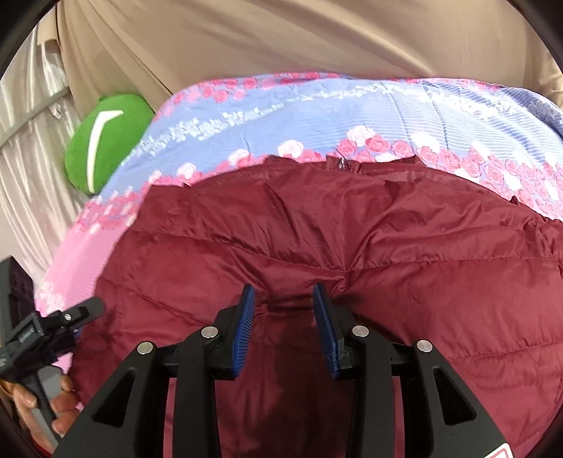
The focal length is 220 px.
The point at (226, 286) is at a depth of 0.15m.
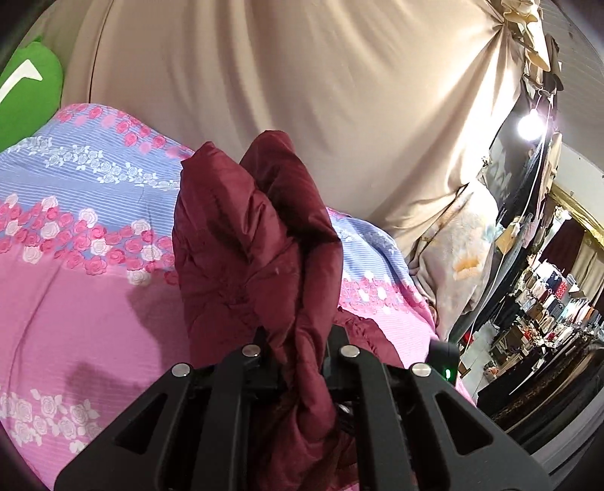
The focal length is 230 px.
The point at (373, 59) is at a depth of 0.41m.
